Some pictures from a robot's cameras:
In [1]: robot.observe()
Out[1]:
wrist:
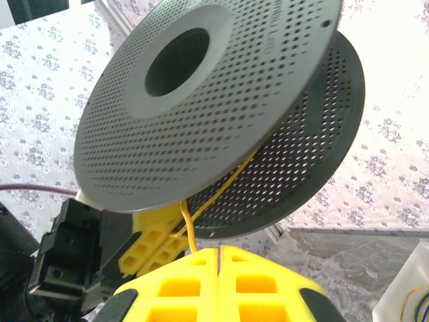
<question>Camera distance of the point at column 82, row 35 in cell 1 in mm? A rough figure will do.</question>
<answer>752</answer>
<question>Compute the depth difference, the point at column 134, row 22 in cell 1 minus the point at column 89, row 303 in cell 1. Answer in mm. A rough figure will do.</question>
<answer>620</answer>
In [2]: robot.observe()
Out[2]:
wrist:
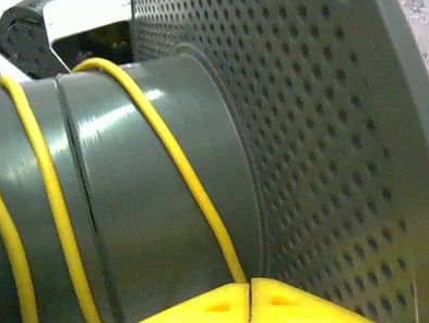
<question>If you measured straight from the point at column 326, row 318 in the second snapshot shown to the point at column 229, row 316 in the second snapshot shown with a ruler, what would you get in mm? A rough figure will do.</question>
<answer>17</answer>
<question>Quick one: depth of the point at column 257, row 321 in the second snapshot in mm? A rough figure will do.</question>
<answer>73</answer>
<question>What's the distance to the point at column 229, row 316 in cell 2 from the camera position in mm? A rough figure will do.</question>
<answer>75</answer>
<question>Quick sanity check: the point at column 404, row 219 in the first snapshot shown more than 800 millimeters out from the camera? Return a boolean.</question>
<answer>false</answer>
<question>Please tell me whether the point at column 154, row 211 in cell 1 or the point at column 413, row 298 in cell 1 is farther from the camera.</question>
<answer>point at column 413, row 298 in cell 1</answer>
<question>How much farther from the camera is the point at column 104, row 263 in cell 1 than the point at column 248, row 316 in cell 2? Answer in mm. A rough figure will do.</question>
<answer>96</answer>
